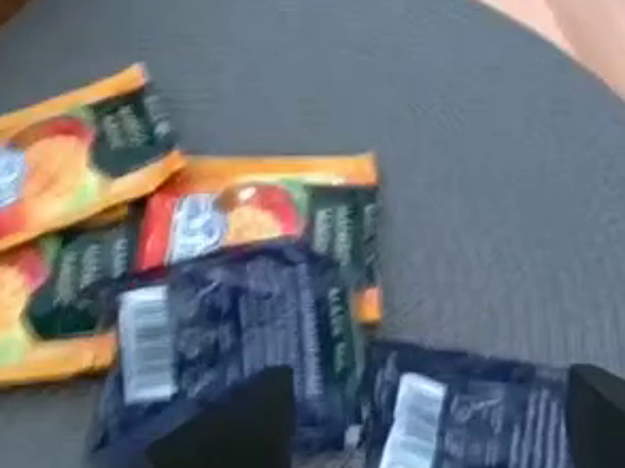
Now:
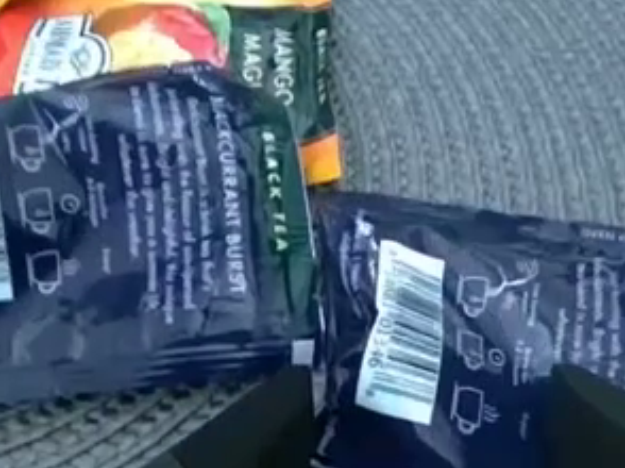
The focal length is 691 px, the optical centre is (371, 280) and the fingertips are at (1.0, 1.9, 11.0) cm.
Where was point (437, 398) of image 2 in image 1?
out of view
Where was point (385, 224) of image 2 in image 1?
[408, 361]
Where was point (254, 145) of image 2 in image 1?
[324, 299]
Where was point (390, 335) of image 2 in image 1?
[403, 431]
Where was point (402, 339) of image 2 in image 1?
[411, 434]
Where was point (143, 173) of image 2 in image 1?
[253, 319]
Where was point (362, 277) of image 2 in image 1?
[387, 398]
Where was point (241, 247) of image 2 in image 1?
[316, 366]
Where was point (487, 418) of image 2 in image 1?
out of view
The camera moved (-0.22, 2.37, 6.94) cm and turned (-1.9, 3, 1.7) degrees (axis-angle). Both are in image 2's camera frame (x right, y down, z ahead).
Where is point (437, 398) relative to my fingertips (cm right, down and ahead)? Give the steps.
Same point in image 1: out of view, so can't triangulate
Estimated depth ≈ 10.5 cm
Right of the camera = (x - centre x) × depth / focal length = (437 - 371) × 10.5 / 691 = 1.0 cm
Down from the camera = (y - centre y) × depth / focal length = (398 - 280) × 10.5 / 691 = 1.8 cm
Offset = (right, down, depth) - fingertips = (1.0, 1.8, 10.5) - (1.0, 1.9, 11.0) = (0.0, -0.1, -0.5) cm
Between the fingers? yes
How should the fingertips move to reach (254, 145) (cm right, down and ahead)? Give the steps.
Same point in image 1: (324, 299)
Lens distortion: small
Corrected for the turn = (324, 299) rotated by (1.9, -3, -1.7) degrees = (288, 278)
Shift in y = 278 - 145 = 133 px
Pixels from centre = 278 - 280 = -2 px
Depth = (focal length × move down - pixels from centre × move ahead) / shift = (691 × 2.37 - (-2) × 6.94) / 133 = (1637.67 - (-13.88)) / 133 = 1651.55 / 133 = 12.4 cm
Right of the camera = (x - centre x) × depth / focal length = (254 - 371) × 12.4 / 691 = -2.1 cm
Down from the camera = (y - centre y) × depth / focal length = (145 - 280) × 12.4 / 691 = -2.4 cm
Offset = (right, down, depth) - fingertips = (-2.1, -2.4, 12.4) - (1.0, 1.9, 11.0) = (-3.1, -4.3, 1.4) cm
Between the fingers? no
